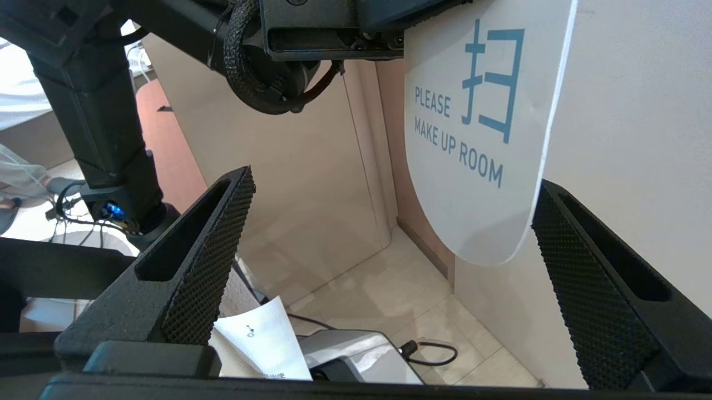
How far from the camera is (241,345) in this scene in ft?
1.000

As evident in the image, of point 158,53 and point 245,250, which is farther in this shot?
point 245,250

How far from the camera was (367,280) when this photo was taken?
3.663 feet

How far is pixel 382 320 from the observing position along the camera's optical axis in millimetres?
1031

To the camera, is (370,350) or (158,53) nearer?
(158,53)

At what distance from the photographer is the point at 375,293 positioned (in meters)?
1.085

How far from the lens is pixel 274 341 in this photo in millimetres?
306

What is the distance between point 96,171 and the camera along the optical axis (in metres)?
0.475

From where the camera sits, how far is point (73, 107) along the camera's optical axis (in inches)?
15.59

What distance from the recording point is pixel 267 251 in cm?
94.8

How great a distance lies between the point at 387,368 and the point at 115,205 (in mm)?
648

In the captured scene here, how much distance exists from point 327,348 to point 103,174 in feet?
2.009

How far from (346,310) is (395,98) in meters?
0.646

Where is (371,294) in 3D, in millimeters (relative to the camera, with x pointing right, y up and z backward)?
(44, -279, -1086)

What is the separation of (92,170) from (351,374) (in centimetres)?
66.1

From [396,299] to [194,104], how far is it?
2.414 feet

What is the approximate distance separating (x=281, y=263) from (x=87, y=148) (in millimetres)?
619

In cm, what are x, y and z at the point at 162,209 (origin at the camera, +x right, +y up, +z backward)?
(-32.3, -1.3, -59.3)

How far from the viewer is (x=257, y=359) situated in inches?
12.16

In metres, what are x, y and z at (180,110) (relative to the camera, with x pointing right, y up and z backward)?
(-0.324, 0.169, -0.654)
